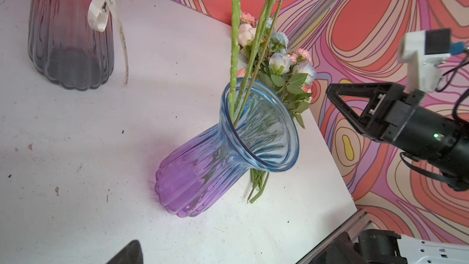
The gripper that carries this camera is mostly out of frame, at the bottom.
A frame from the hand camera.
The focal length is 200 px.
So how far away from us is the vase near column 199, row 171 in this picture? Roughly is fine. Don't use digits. Twenty-four centimetres
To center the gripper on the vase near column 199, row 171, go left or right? Left
